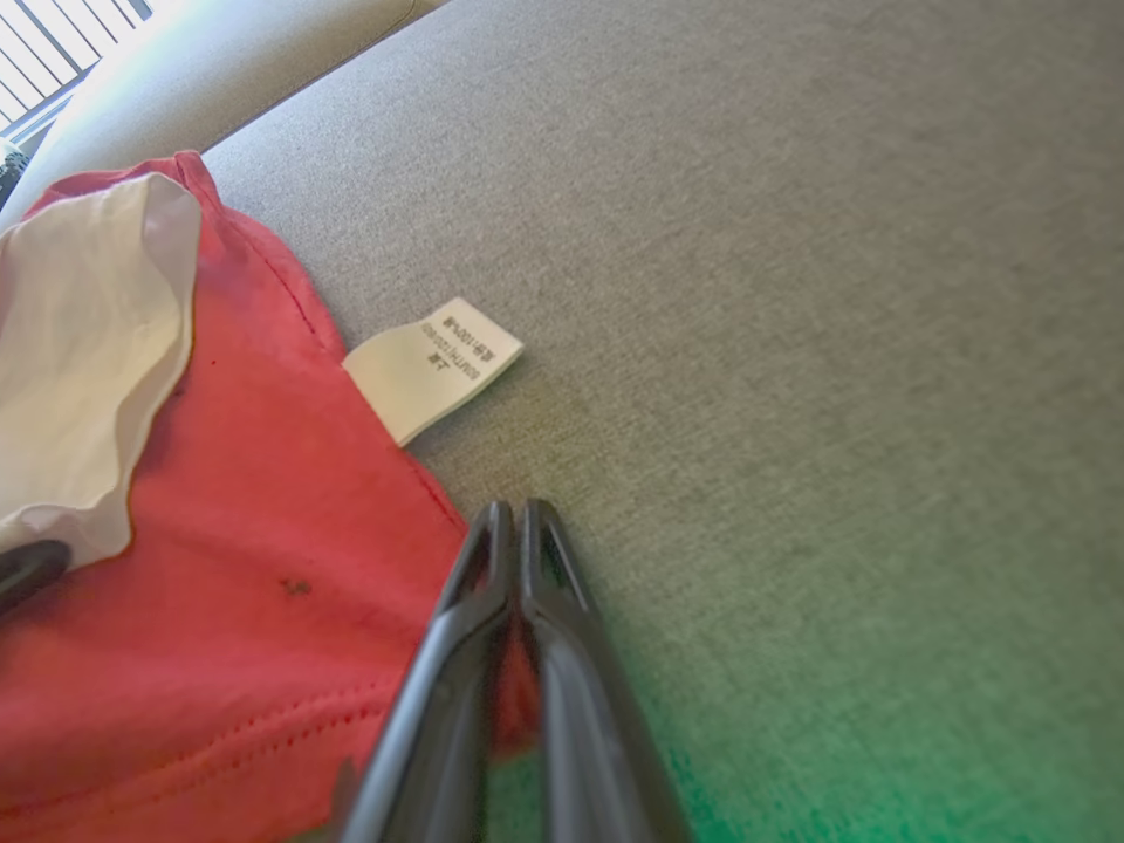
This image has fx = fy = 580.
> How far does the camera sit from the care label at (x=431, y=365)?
0.119 m
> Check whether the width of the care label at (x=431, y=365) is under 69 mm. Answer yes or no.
yes
